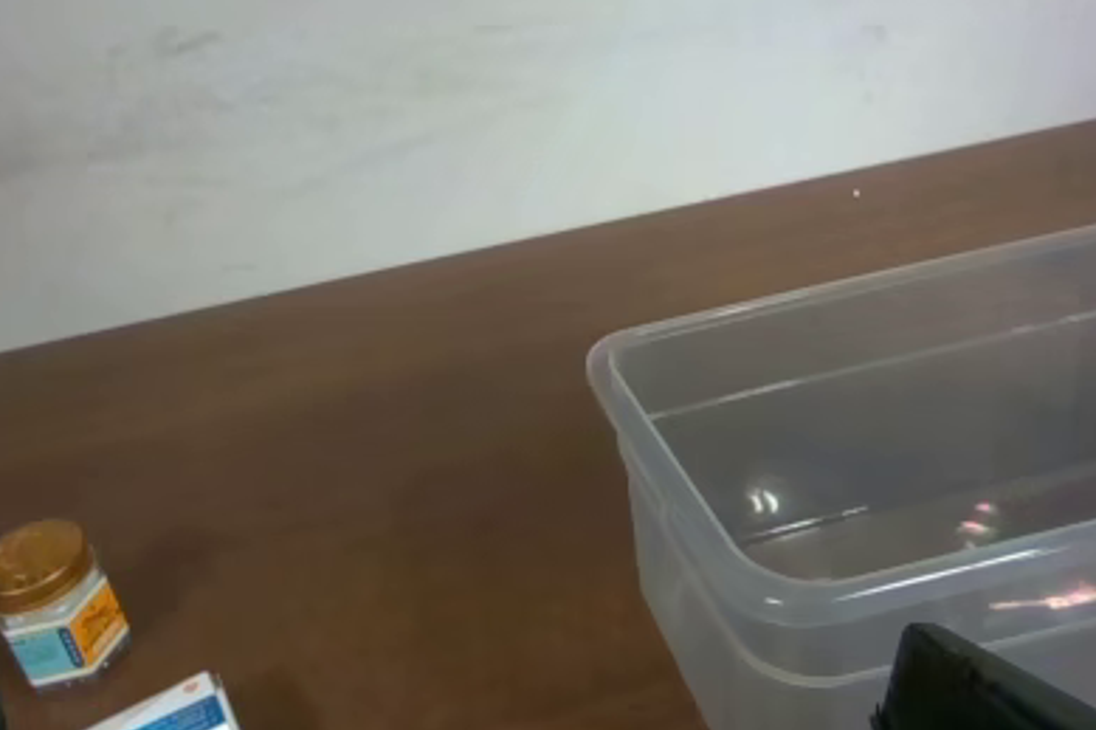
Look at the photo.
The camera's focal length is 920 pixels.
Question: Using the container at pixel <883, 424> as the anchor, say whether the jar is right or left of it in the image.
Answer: Left

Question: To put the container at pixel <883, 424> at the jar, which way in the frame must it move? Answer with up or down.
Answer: Down

